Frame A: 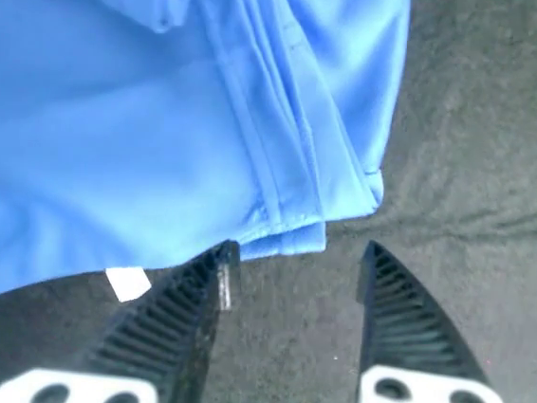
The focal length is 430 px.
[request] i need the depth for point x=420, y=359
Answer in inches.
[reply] ~3.3 inches.
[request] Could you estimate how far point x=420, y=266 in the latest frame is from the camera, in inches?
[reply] ~7.1 inches.
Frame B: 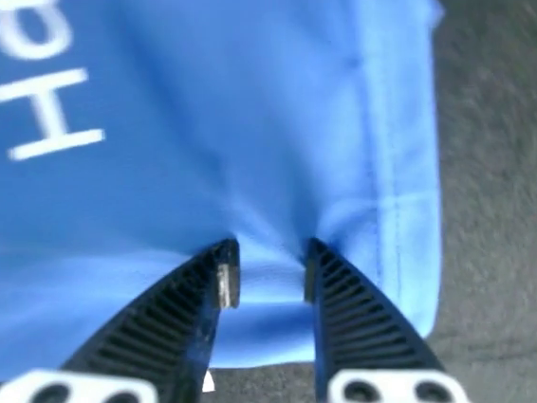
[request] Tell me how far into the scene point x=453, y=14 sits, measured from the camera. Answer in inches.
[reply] ~4.9 inches.
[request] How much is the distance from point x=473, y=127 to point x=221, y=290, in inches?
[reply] ~3.7 inches.
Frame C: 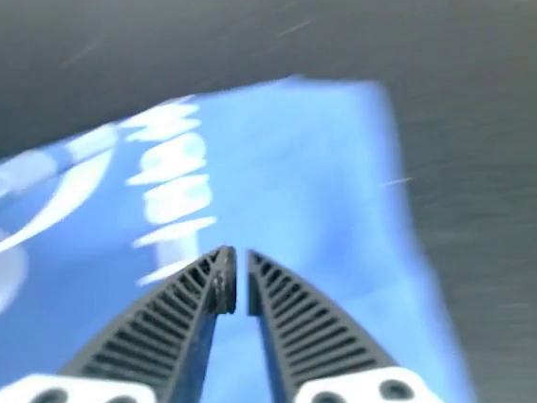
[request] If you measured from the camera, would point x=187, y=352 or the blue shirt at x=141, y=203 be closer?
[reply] Point x=187, y=352.
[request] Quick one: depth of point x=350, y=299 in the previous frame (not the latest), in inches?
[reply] ~4.1 inches.
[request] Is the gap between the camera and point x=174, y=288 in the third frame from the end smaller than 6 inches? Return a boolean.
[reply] True
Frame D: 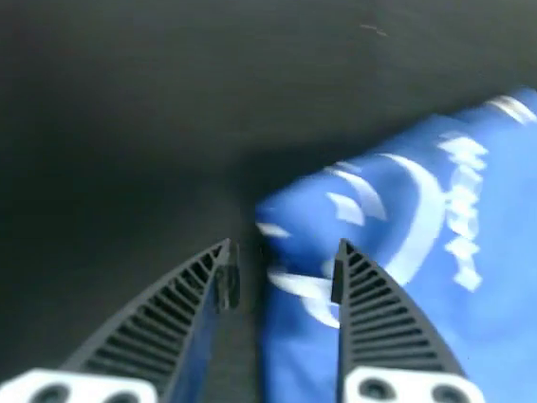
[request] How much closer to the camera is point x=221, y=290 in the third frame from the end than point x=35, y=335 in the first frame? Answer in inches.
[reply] 2.8 inches.
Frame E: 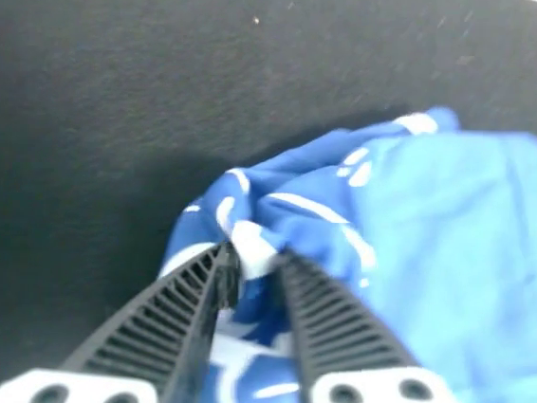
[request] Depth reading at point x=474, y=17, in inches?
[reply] ~8.7 inches.
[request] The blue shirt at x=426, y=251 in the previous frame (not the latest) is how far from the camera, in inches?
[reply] ~6.9 inches.
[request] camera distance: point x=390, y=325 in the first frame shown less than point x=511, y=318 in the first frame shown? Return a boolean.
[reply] True
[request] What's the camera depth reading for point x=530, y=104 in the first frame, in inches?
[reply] ~6.1 inches.
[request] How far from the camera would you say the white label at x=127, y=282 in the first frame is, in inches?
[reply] ~7.0 inches.
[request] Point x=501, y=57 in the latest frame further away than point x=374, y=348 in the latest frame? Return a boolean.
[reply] True
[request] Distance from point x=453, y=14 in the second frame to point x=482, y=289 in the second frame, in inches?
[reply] ~3.8 inches.
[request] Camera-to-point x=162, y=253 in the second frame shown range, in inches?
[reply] ~5.5 inches.
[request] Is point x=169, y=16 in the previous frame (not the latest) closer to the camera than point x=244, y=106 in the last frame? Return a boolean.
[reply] False
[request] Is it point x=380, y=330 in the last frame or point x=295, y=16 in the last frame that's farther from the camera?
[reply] Point x=295, y=16 in the last frame.
